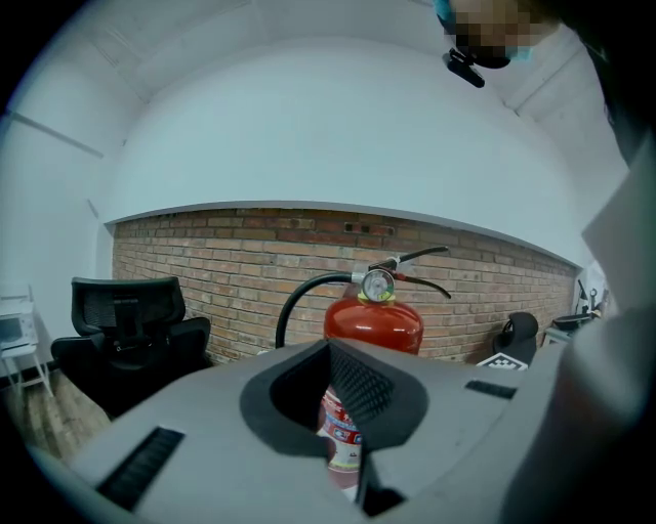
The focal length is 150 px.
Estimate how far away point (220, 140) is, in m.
0.555
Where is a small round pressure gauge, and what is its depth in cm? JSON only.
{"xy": [379, 282], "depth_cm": 16.9}
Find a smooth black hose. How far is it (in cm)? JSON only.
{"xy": [331, 277], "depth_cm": 20.6}
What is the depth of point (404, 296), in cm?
66.8
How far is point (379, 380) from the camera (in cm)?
6.0
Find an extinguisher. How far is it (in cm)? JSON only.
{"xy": [370, 313], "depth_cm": 16.0}
